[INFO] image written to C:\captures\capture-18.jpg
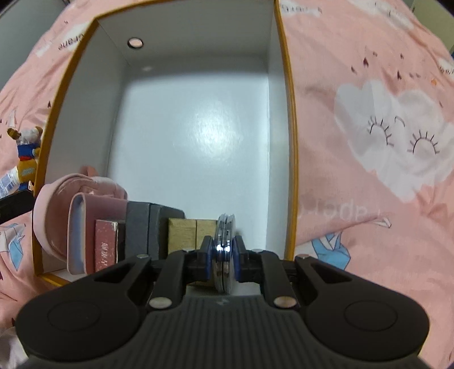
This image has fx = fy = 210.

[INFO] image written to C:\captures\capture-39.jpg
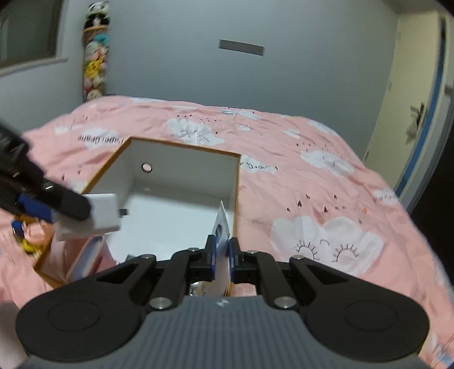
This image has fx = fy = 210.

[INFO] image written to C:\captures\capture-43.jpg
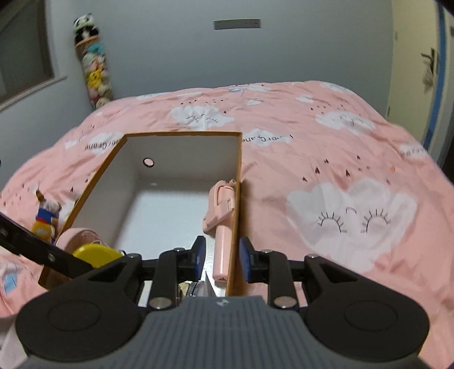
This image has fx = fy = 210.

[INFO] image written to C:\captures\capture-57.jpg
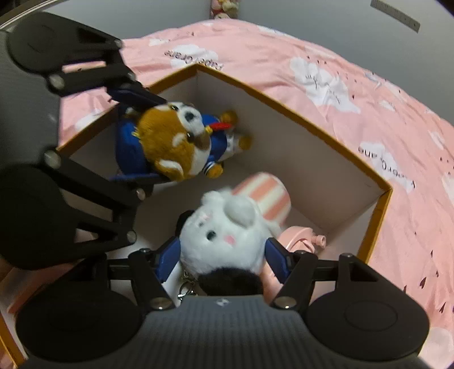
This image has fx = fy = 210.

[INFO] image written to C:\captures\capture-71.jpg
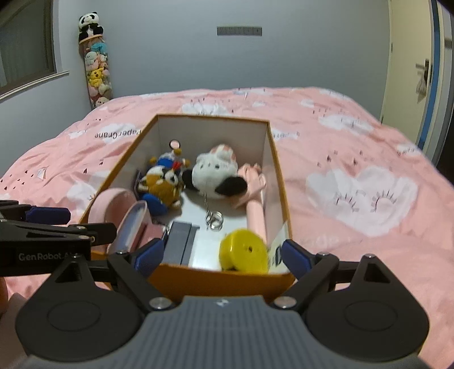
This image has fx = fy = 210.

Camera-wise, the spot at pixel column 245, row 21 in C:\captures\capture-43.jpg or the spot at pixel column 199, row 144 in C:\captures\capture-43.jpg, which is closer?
The spot at pixel column 199, row 144 in C:\captures\capture-43.jpg
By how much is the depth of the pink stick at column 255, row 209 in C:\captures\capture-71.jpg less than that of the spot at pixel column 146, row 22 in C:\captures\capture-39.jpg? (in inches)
46.6 inches
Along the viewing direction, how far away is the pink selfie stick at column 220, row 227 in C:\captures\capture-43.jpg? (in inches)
12.9 inches
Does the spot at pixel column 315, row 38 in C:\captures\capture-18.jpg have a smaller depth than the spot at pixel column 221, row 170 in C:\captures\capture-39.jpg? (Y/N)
Y
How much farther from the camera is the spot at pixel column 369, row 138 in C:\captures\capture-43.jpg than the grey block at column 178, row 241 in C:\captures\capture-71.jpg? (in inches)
14.0 inches
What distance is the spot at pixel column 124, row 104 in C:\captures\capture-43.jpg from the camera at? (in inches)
43.1 inches
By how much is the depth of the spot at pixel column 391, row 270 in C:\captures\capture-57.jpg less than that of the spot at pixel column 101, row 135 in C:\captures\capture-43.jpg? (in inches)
19.9 inches
